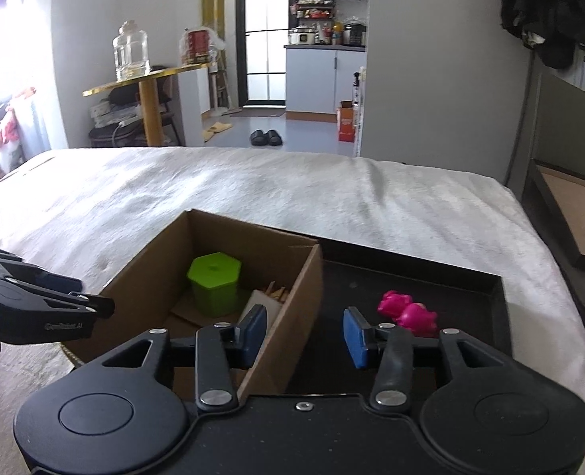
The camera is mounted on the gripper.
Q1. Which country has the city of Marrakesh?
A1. Marrakesh is in Morocco.

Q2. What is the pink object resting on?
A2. The pink object is resting in the black tray.

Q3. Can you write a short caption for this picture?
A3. A robot gripper reaches toward an open box and a tray on a cloth-covered table.

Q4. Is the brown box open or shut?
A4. The brown box is open at the top.

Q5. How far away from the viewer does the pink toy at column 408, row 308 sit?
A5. About 0.277 metres

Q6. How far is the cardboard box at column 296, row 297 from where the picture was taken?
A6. About 0.218 metres

